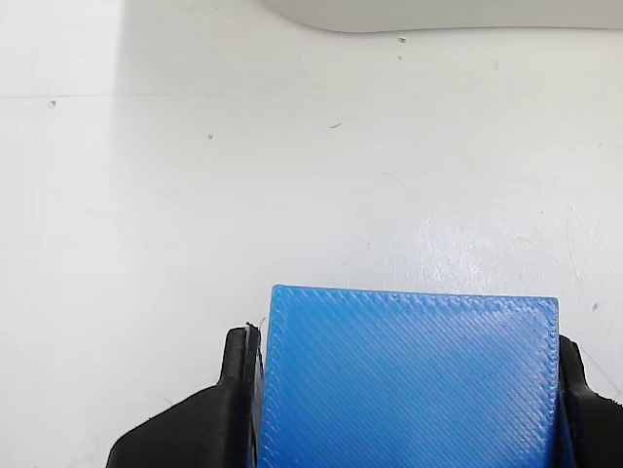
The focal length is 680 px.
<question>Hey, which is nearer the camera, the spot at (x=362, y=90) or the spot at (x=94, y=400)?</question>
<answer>The spot at (x=94, y=400)</answer>
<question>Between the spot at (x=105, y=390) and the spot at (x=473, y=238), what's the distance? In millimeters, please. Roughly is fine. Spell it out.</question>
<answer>One hundred nineteen millimetres</answer>
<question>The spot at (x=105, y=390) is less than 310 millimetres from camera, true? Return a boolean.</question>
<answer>True</answer>
